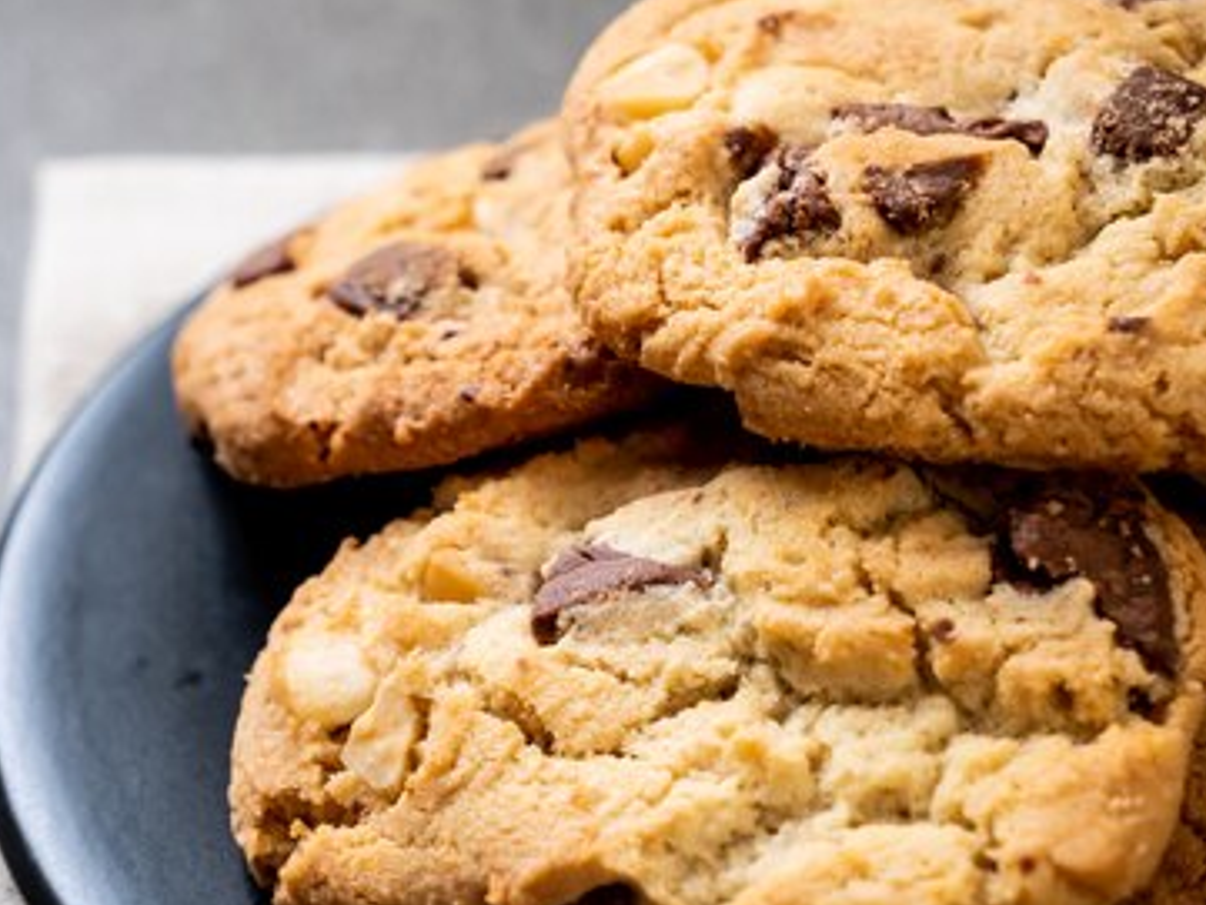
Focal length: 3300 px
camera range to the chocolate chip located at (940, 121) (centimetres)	27
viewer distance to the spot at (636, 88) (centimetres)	29
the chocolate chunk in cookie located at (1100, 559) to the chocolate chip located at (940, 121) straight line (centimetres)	4
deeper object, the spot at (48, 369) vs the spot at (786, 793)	spot at (48, 369)
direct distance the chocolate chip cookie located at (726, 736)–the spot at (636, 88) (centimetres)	6
